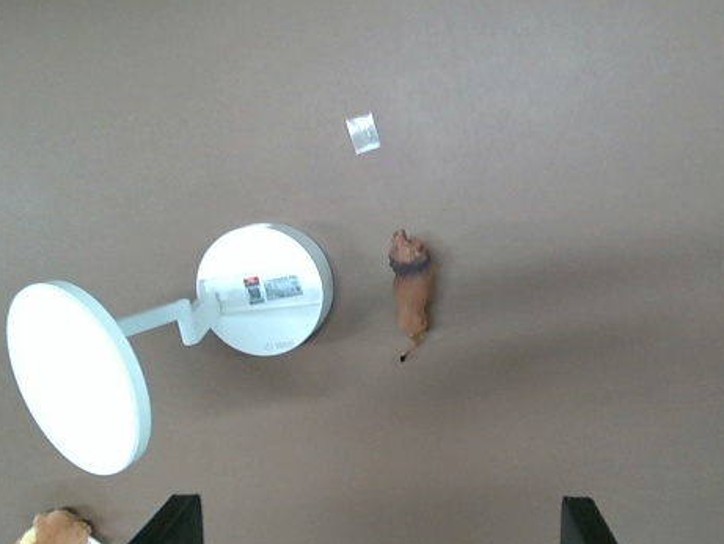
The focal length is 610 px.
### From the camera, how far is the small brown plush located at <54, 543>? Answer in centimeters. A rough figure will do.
The small brown plush located at <54, 543> sits about 66 centimeters away.

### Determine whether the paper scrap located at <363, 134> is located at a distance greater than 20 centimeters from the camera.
yes

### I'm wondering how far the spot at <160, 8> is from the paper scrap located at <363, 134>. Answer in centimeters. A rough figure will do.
Somewhere around 21 centimeters.

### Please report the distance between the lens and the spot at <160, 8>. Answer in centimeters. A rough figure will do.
Somewhere near 56 centimeters.

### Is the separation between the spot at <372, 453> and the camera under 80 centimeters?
yes

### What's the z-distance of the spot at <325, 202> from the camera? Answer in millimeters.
Close to 560 millimeters.

